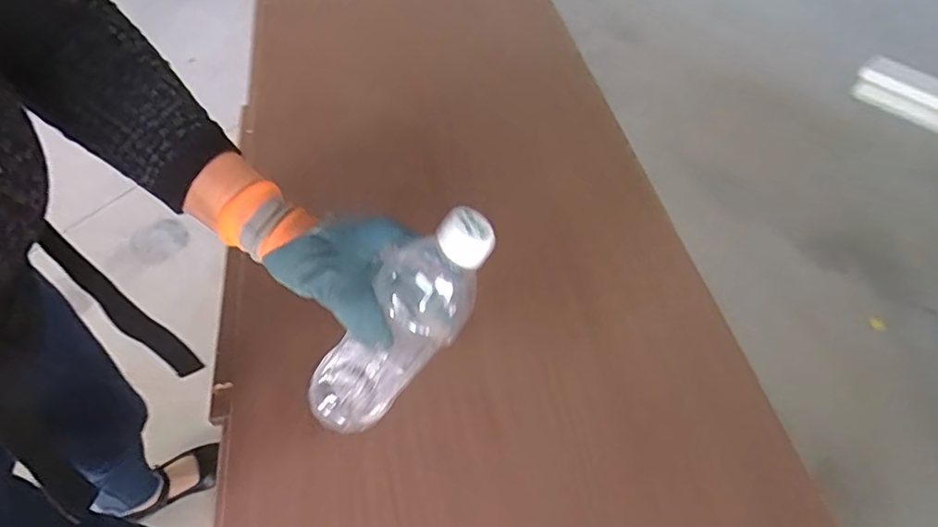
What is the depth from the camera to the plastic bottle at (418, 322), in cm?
39.4
